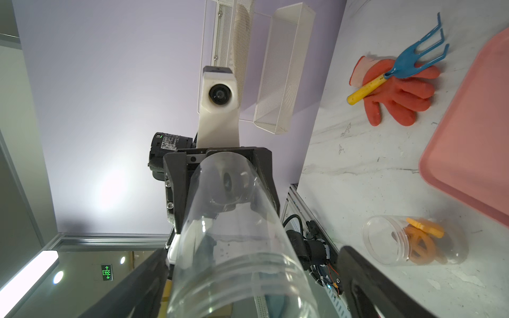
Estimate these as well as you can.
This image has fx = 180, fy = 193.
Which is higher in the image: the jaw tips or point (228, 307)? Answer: the jaw tips
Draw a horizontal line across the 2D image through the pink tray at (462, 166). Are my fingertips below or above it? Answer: below
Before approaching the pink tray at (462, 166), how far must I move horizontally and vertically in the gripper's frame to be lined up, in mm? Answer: 315 millimetres right and 46 millimetres down
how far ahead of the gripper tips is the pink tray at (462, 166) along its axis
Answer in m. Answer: 0.173 metres
